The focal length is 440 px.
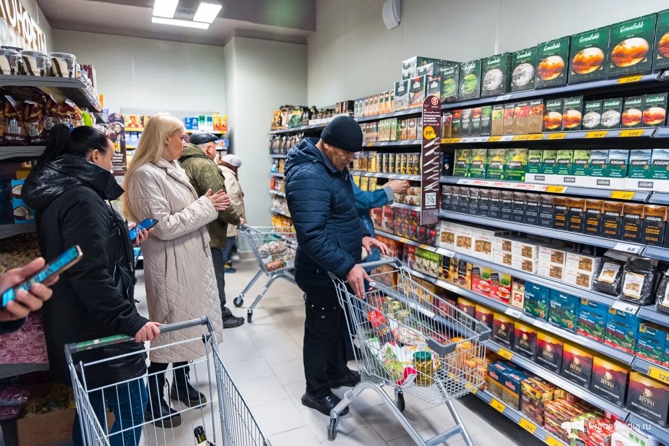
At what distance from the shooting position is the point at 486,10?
143 inches

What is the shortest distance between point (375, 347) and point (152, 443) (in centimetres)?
148

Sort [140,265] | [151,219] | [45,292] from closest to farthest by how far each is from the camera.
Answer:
[45,292] < [151,219] < [140,265]

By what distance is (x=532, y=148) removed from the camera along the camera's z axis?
10.3ft

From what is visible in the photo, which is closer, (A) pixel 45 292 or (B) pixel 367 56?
(A) pixel 45 292

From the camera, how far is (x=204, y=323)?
1.76m

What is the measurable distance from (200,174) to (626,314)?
315 cm

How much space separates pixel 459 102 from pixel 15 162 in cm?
278

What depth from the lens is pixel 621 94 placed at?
265cm

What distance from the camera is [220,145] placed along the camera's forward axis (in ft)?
24.2

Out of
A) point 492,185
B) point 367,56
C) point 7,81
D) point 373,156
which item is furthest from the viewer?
point 367,56

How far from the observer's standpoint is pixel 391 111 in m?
4.01

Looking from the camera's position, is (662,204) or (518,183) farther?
(518,183)

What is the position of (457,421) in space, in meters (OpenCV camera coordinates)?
(0.66, 1.07, 2.38)

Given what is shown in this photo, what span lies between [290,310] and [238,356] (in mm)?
1169

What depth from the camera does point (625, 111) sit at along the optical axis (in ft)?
7.37

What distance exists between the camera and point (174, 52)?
7.38 m

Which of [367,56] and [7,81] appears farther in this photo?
[367,56]

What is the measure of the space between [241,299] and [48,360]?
3.02 meters

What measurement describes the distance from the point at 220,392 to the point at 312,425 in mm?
1401

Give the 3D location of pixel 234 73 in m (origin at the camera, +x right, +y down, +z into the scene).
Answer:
(-1.62, -2.43, 7.22)

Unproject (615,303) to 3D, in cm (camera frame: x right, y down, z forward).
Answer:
(143, 41, 227)

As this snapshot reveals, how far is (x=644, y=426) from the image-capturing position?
2.19 m
